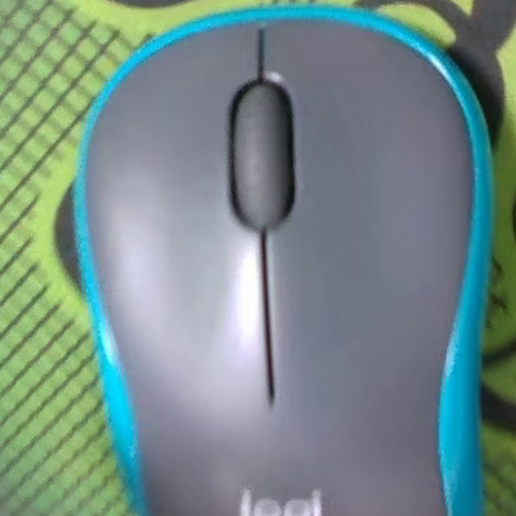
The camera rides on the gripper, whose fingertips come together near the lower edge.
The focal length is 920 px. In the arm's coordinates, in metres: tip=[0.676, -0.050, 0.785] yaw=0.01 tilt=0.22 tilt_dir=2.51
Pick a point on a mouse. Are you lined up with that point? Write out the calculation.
Mouse: pixel (284, 193)
Spot straight below the gripper: (247, 483)
Error right in the image: about 0.003 m
Error up in the image: about 0.038 m
Image right, in the arm's axes = (cos(yaw), sin(yaw)) = (cos(0.01), sin(0.01)) = (1.000, 0.010)
Image up, in the arm's axes = (-sin(yaw), cos(yaw)) = (-0.010, 1.000)
Move = error right * image right + error up * image up = 0.003 * (1.000, 0.010) + 0.038 * (-0.010, 1.000) = (0.003, 0.038) m
Goal = tip + move = (0.676, -0.050) + (0.003, 0.038) = (0.679, -0.012) m
Distance to move = sqrt(0.003^2 + 0.038^2) = 0.038 m
Lined up (within 0.02 m)? 0.038 >= 0.02, so no
